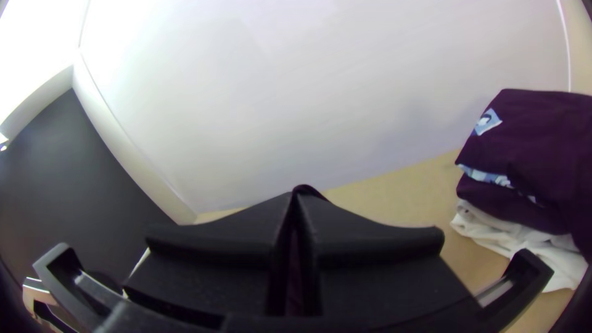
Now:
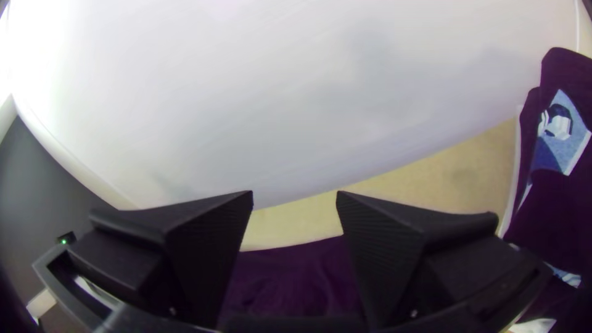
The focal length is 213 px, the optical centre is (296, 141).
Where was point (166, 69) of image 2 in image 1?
[275, 88]
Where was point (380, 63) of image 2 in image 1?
[410, 104]
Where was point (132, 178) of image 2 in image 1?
[196, 170]
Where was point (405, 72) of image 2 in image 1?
[424, 110]
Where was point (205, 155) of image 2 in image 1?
[281, 156]
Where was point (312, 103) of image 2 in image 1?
[368, 125]
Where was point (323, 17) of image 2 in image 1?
[380, 74]
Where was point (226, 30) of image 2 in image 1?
[324, 73]
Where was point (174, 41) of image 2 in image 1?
[287, 71]
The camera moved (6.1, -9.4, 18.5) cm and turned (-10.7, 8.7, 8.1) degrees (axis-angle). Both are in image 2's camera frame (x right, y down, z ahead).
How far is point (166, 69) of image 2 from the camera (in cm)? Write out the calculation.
In image 1: (275, 88)
Lens distortion: too large to triangulate
Depth ~ 29.2 cm
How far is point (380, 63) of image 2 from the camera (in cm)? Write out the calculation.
In image 1: (410, 104)
Lens distortion: too large to triangulate
Depth ~ 26.6 cm
